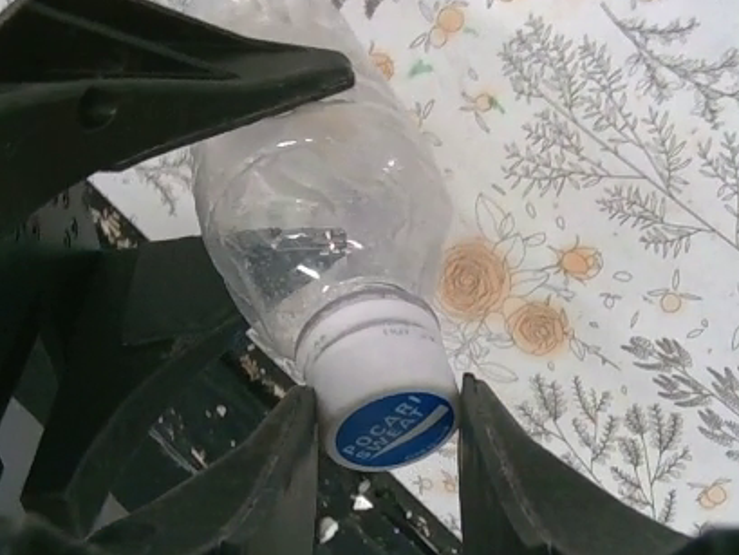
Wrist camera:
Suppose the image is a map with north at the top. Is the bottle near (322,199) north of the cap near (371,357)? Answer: yes
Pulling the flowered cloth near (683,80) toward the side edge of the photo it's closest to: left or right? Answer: right
